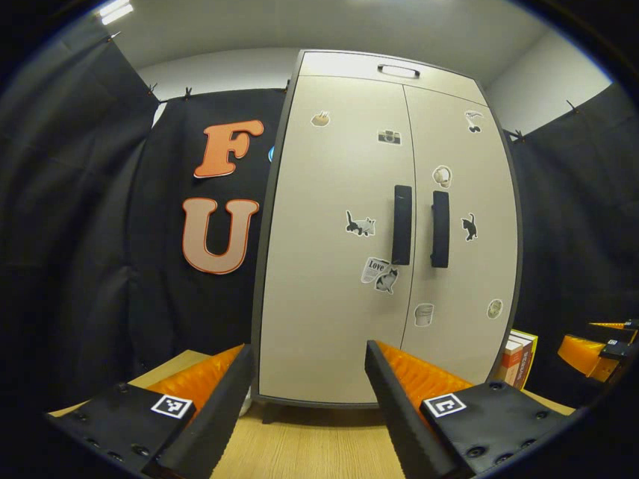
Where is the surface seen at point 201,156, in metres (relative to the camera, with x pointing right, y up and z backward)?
(-0.496, 0.404, -0.871)

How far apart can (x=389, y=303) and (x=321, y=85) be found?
1.698 feet

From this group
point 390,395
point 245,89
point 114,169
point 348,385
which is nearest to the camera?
point 390,395

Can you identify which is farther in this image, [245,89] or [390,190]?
[245,89]

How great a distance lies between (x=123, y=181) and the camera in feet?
2.269

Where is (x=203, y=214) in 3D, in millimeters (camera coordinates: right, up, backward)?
(-464, 114, -873)

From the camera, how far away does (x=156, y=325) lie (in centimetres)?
82.0

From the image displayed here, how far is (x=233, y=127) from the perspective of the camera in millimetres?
872

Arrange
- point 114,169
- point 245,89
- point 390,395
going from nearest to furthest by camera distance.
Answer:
point 390,395 < point 114,169 < point 245,89

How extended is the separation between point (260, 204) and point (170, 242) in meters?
0.442

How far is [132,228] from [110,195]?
0.187 m

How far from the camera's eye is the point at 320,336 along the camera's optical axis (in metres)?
0.387

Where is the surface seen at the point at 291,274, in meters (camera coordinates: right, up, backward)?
(-0.047, -0.068, -0.393)

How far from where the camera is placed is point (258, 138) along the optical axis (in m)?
0.876

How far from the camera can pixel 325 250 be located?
0.394 meters

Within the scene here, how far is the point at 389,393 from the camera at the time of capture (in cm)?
8.7

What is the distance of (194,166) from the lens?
2.860 feet

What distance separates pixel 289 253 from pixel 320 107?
334 millimetres

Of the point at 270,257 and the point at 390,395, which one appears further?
the point at 270,257

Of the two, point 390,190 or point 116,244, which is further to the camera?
point 116,244

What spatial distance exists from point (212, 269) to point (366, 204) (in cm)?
73.3

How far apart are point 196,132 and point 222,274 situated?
2.377ft

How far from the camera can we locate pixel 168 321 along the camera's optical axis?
868mm
